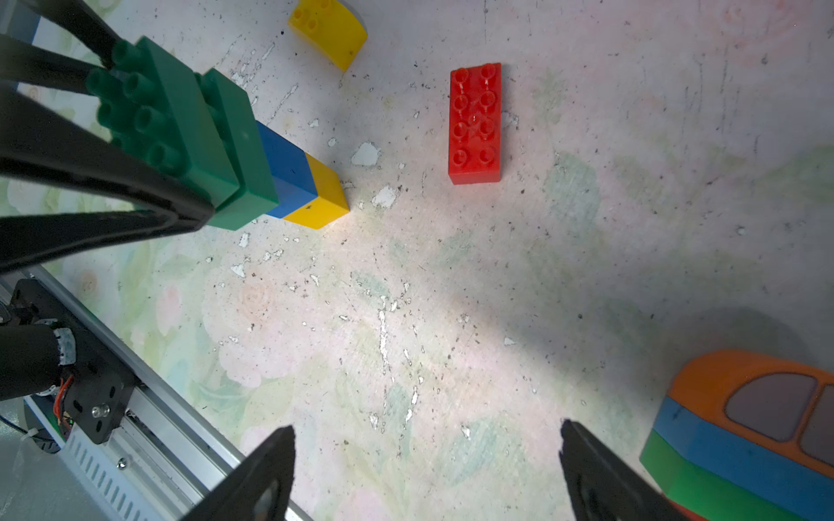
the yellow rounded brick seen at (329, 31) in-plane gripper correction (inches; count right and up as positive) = -2.7, +5.4
